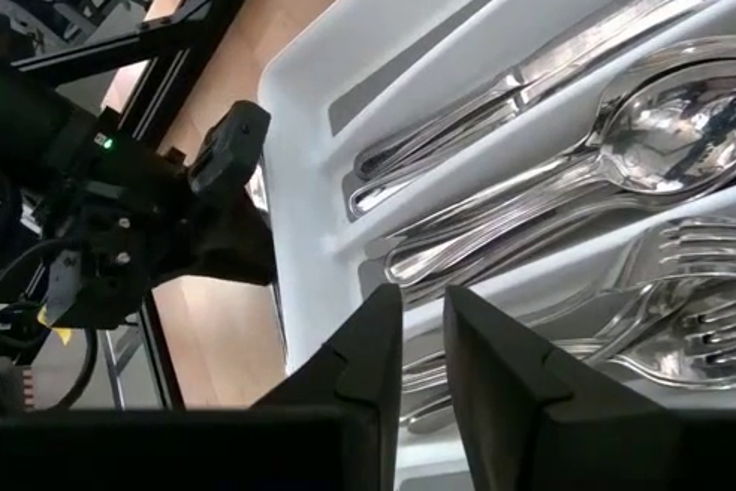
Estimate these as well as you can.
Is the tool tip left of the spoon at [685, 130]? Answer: Yes
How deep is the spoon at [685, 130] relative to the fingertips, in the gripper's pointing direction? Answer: 6cm
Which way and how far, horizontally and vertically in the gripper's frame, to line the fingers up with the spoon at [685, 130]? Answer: Right by 9cm, up by 3cm
